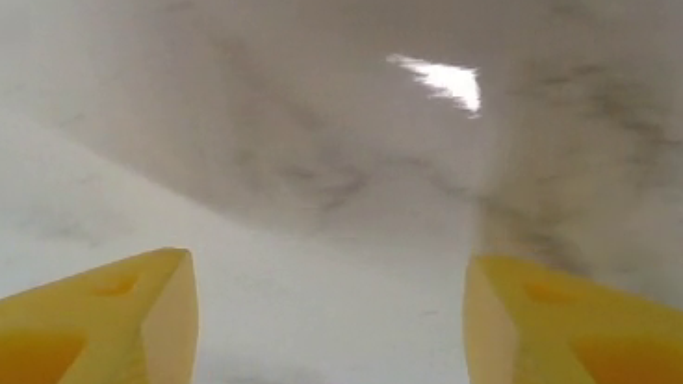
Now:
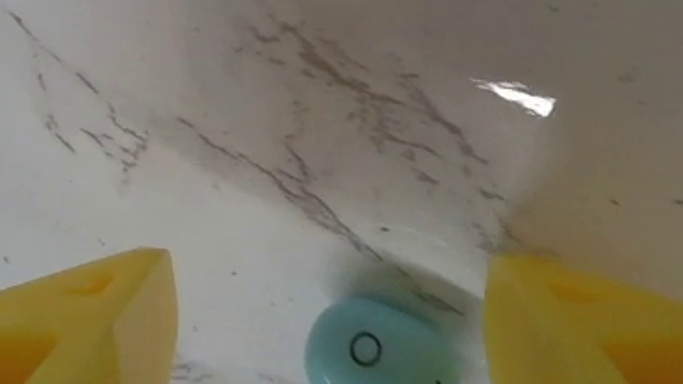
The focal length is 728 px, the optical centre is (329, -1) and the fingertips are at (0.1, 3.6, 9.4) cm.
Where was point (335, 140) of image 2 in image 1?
[601, 181]
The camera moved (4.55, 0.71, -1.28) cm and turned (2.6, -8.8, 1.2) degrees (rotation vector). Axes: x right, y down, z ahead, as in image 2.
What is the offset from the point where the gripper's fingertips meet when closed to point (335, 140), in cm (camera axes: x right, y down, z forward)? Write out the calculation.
In image 1: (601, 181)
Lens distortion: small
Corrected for the turn = (601, 181) rotated by (-2.6, 8.8, -1.2) degrees = (747, 224)
Parallax in x = 747 − 335 = 412 px
Pixels from centre = 747 − 329 = 418 px
Depth = (focal length × move right − pixels from centre × move ahead) ÷ parallax = (728 × 4.55 − 418 × (-1.28)) ÷ 412 = (3312.4 − (-535.04)) ÷ 412 = 3847.44 ÷ 412 = 9.3 cm
Right of the camera = (x − centre x) × depth ÷ focal length = (335 − 329) × 9.3 ÷ 728 = 0.1 cm
Down from the camera = (y − centre y) × depth ÷ focal length = (140 − (-1)) × 9.3 ÷ 728 = 1.8 cm
From the fingertips = (right, down, depth) − fingertips = (0.1, 1.8, 9.3) − (0.1, 3.6, 9.4) = (0.0, -1.8, -0.1) cm
Between the fingers? maybe
